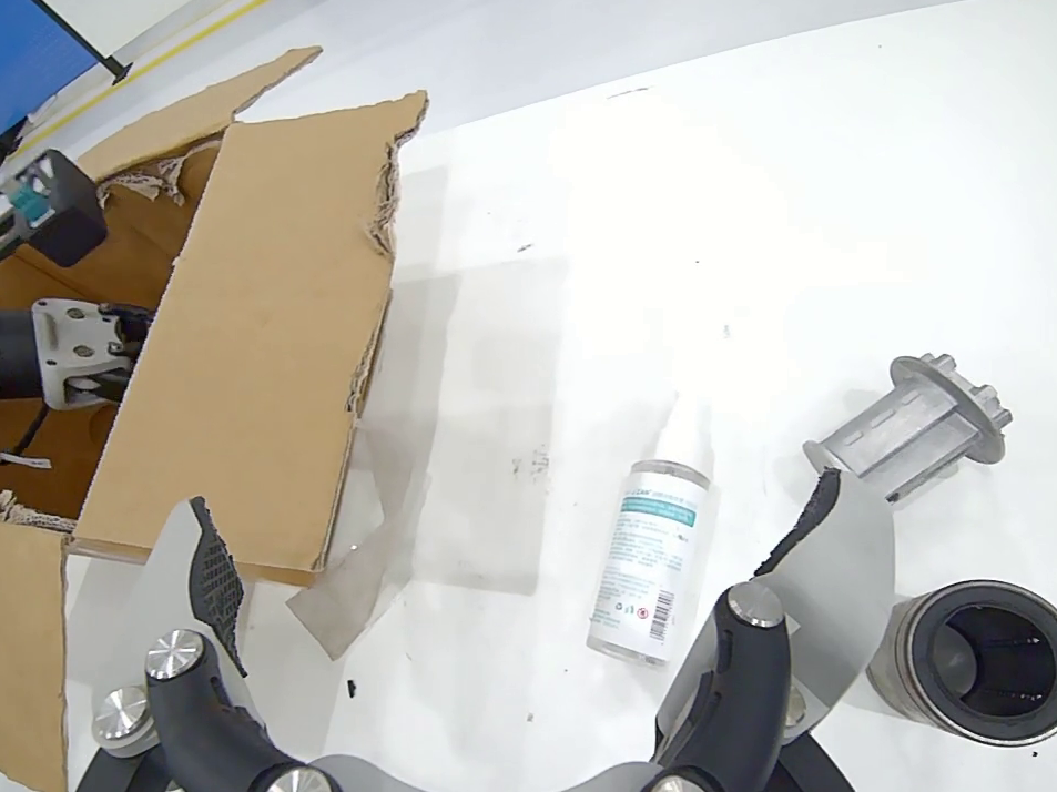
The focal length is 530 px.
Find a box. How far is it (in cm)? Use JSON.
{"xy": [255, 235], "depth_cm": 25.1}
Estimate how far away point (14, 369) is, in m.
0.32
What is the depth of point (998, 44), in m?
0.29
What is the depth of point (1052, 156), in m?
0.26
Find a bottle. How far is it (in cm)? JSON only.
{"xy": [644, 589], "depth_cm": 24.1}
